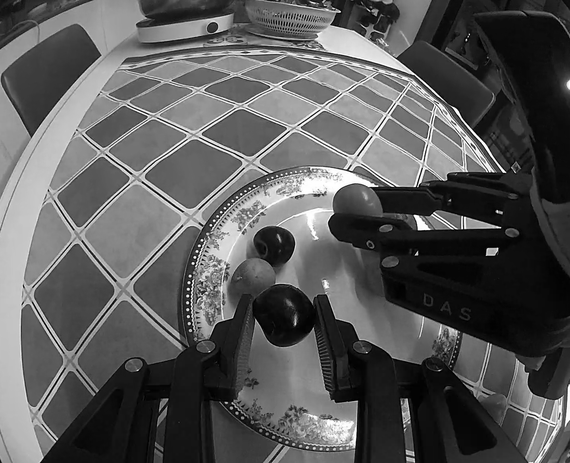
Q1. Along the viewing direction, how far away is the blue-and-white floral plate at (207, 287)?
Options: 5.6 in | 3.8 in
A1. 5.6 in

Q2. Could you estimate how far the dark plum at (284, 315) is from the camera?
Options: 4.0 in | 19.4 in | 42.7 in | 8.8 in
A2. 4.0 in

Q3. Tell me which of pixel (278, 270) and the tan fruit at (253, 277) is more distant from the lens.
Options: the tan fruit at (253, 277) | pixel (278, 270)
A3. pixel (278, 270)

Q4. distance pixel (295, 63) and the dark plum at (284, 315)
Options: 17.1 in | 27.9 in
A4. 17.1 in

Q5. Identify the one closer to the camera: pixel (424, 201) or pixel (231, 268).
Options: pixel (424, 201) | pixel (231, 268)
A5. pixel (424, 201)

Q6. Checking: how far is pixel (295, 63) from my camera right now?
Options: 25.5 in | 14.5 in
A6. 14.5 in

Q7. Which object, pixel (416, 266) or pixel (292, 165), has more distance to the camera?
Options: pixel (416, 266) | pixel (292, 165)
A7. pixel (292, 165)

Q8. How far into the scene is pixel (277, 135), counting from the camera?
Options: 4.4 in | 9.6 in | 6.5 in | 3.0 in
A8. 9.6 in

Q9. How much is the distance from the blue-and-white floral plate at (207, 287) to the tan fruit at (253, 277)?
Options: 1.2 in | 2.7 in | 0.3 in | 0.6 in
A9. 1.2 in

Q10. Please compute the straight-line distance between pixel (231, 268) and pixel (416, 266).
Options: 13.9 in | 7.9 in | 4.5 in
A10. 4.5 in

